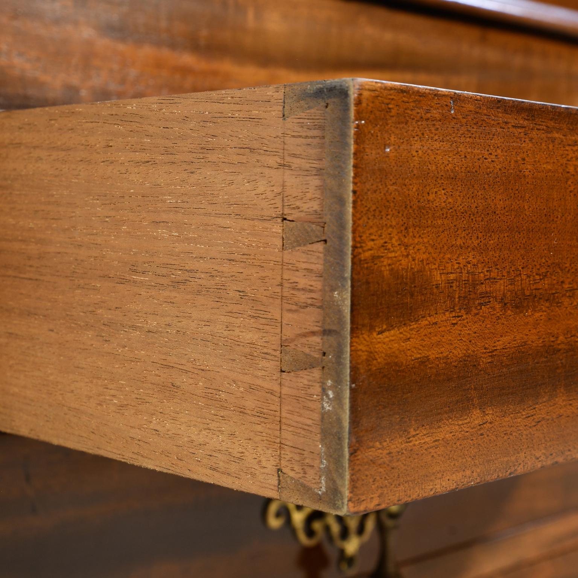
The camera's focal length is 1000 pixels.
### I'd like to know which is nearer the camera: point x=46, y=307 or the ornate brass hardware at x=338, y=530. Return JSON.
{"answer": "point x=46, y=307"}

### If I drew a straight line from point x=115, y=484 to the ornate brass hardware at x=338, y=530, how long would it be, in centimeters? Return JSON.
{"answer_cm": 10.3}

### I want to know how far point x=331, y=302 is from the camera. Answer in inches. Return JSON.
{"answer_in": 8.9}

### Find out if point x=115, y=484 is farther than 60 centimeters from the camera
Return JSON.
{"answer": false}

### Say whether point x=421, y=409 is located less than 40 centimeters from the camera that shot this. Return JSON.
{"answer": true}

